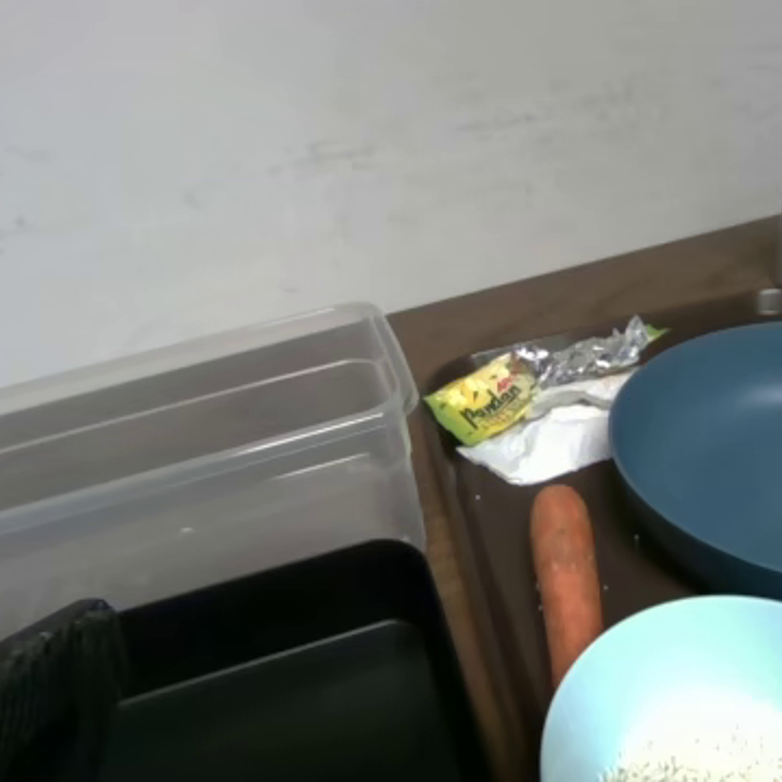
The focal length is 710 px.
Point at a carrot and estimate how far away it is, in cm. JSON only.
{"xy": [559, 528], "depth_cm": 31.6}
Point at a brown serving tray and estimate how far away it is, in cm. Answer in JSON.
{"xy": [487, 502], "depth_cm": 37.8}
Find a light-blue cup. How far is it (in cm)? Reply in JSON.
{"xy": [696, 652], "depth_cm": 24.6}
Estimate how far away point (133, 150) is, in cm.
52.4
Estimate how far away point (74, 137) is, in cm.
51.1
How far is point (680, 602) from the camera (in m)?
0.243
